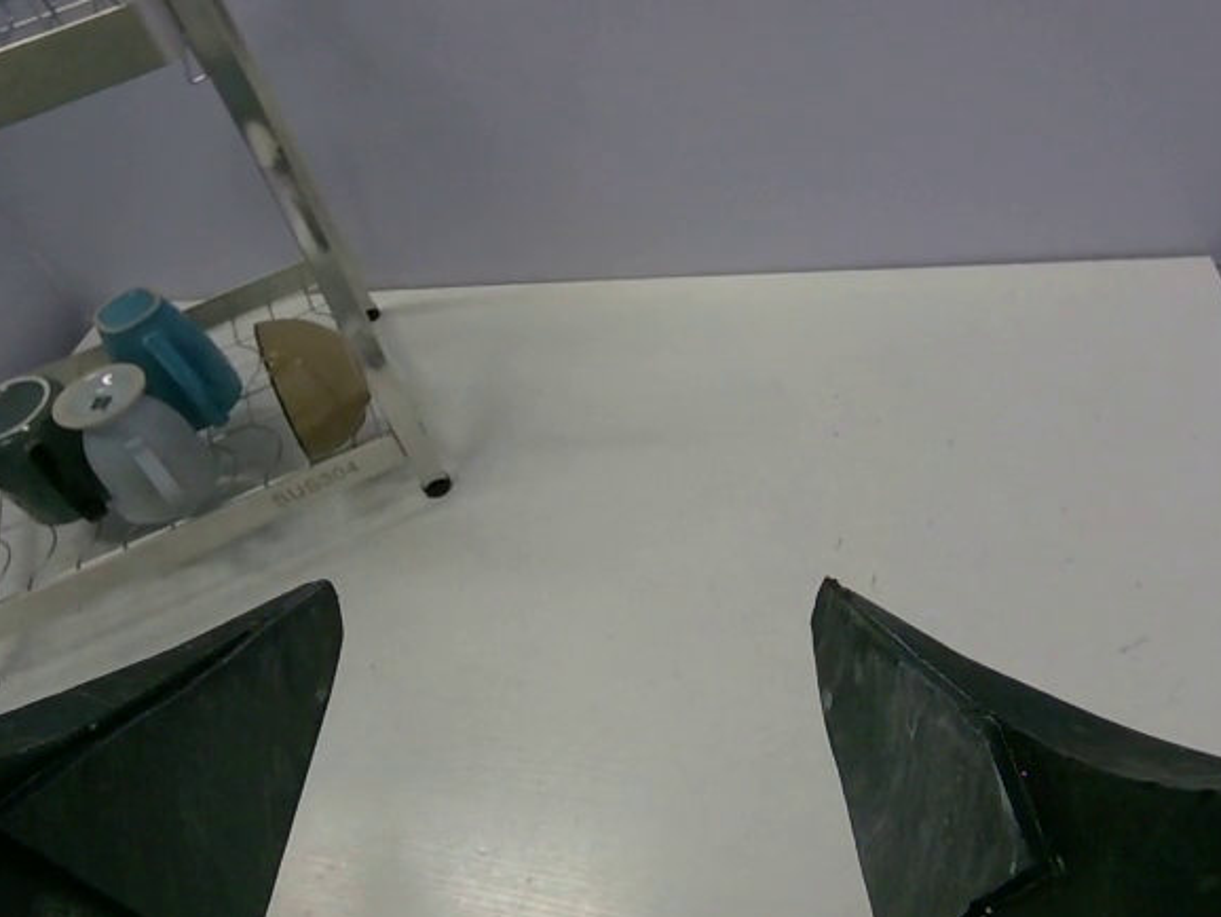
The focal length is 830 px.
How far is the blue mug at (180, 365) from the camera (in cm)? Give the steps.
True size ≈ 11.6 cm
Opposite edges: (111, 303), (229, 408)
Size in the image = √((229 − 111)² + (408 − 303)²) = 158 px
Distance from the camera = focal length × true size / size in the image = 830 × 11.6 / 158 = 60.9 cm
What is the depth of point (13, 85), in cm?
39.7
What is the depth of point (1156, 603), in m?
0.496
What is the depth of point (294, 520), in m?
0.677
